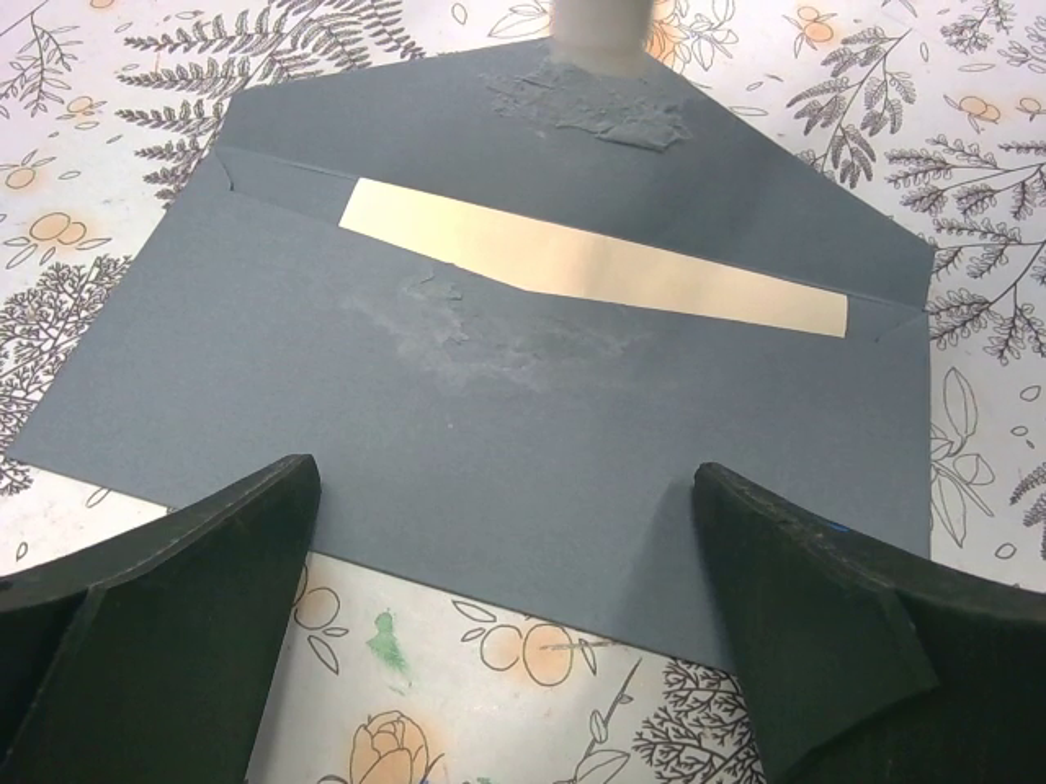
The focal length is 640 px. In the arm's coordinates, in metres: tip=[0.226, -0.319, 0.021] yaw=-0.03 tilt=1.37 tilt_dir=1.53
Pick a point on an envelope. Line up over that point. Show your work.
Envelope: at (510, 420)
Spot straight below the gripper: (503, 483)
Offset right in the picture ≈ 0.001 m
Offset up in the picture ≈ 0.017 m
Picture right, in the arm's axes = (cos(yaw), sin(yaw)) = (cos(-0.03), sin(-0.03)) = (1.000, -0.030)
Picture up, in the arm's axes = (-sin(yaw), cos(yaw)) = (0.030, 1.000)
Move = offset right × picture right + offset up × picture up = 0.001 × (1.000, -0.030) + 0.017 × (0.030, 1.000) = (0.002, 0.017) m
Target = tip + move = (0.226, -0.319) + (0.002, 0.017) = (0.228, -0.302) m
Length of the move = √(0.002² + 0.017²) = 0.017 m
Lined up before moving (within 0.02 m)? 0.017 < 0.02, so yes
